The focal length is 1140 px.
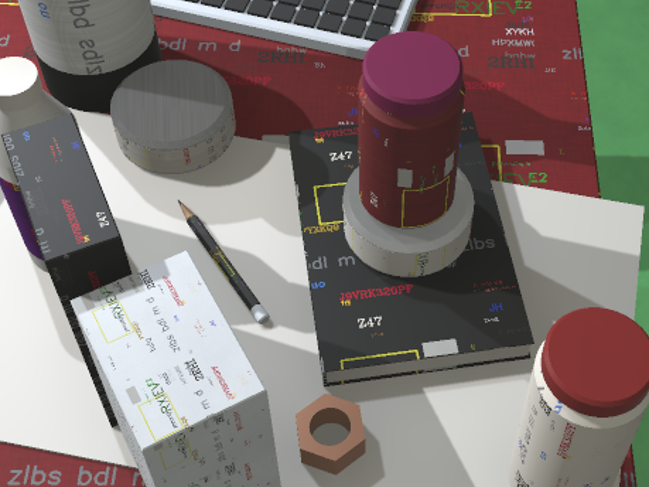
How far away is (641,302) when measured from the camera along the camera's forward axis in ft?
5.87

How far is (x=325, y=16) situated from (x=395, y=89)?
280mm

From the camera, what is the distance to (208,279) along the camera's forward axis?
76.4 centimetres

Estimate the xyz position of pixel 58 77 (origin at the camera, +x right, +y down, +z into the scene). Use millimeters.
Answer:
(-190, -119, 829)

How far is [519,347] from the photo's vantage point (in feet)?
2.33

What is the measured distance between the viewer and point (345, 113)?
0.85 meters

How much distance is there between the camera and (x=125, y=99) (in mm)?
810

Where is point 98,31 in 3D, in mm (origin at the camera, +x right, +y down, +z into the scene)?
(-154, -144, 787)

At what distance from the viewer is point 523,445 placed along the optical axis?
61.4cm

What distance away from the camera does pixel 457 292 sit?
729 millimetres

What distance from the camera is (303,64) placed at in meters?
0.88

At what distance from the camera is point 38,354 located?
0.73m

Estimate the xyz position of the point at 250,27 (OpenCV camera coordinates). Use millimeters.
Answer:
(-57, -167, 887)
